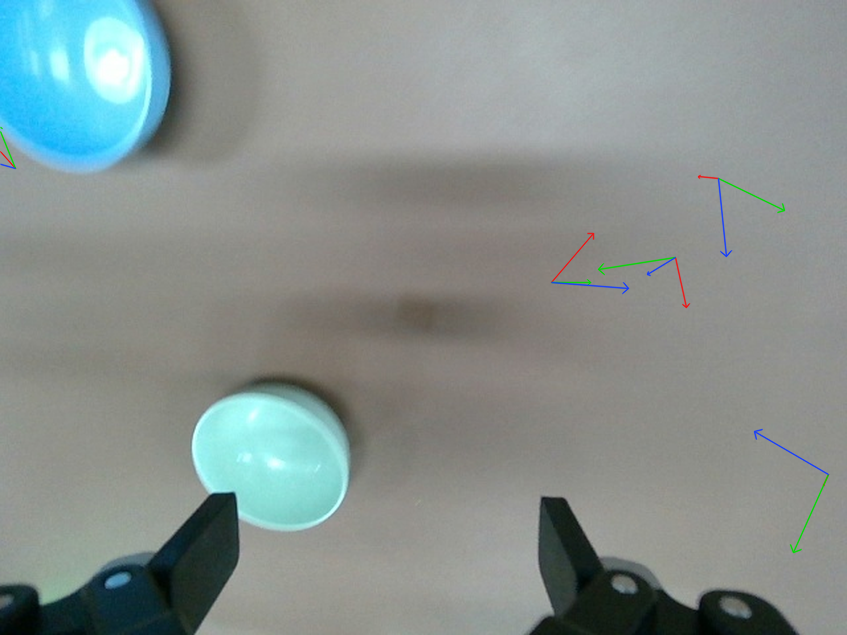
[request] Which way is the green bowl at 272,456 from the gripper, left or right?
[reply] left
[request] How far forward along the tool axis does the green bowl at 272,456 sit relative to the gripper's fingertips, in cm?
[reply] 28.4
